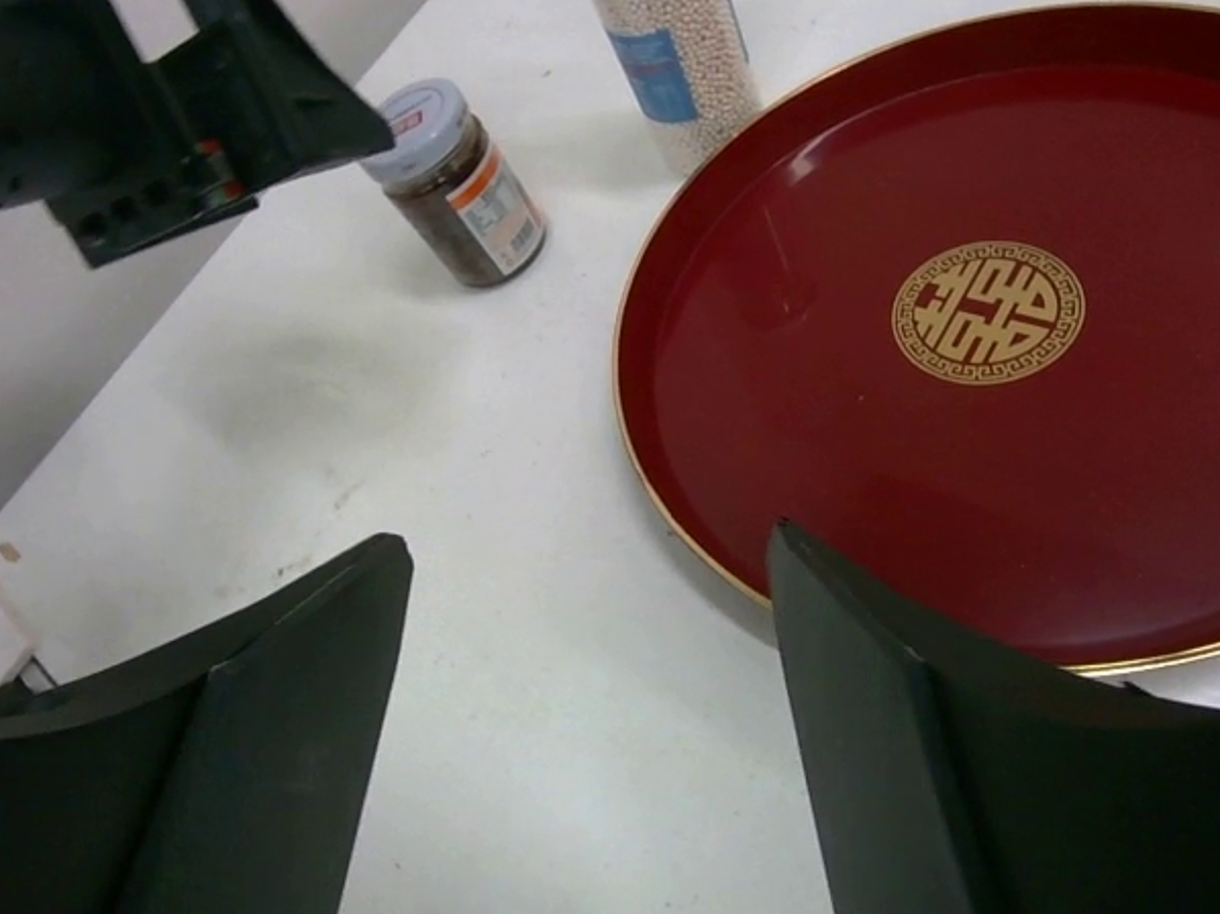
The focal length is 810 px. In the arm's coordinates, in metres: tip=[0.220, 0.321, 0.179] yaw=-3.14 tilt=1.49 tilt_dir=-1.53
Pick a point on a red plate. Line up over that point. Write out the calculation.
Red plate: pixel (943, 323)
Spot straight below the gripper: (788, 746)
Gap right in the picture ≈ 0.085 m
Gap up in the picture ≈ 0.154 m
Picture right, in the arm's axes = (cos(yaw), sin(yaw)) = (cos(-3.14), sin(-3.14)) = (-1.000, -0.002)
Picture up, in the arm's axes = (-sin(yaw), cos(yaw)) = (0.002, -1.000)
Move = gap right × picture right + gap up × picture up = 0.085 × (-1.000, -0.002) + 0.154 × (0.002, -1.000) = (-0.085, -0.154) m
Target = tip + move = (0.220, 0.321) + (-0.085, -0.154) = (0.135, 0.167) m
Distance to move = √((-0.085)² + (-0.154)²) = 0.176 m
Lined up before moving (within 0.02 m)? 0.176 ≥ 0.02, so no
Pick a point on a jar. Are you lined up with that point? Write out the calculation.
Jar: pixel (449, 180)
Spot straight below the gripper: (788, 746)
Gap right in the picture ≈ -0.113 m
Gap up in the picture ≈ 0.259 m
Picture right, in the arm's axes = (cos(yaw), sin(yaw)) = (cos(-3.14), sin(-3.14)) = (-1.000, -0.002)
Picture up, in the arm's axes = (-sin(yaw), cos(yaw)) = (0.002, -1.000)
Move = gap right × picture right + gap up × picture up = -0.113 × (-1.000, -0.002) + 0.259 × (0.002, -1.000) = (0.114, -0.259) m
Target = tip + move = (0.220, 0.321) + (0.114, -0.259) = (0.334, 0.062) m
Distance to move = √(0.114² + (-0.259)²) = 0.283 m
Lined up (within 0.02 m)? 0.283 ≥ 0.02, so no
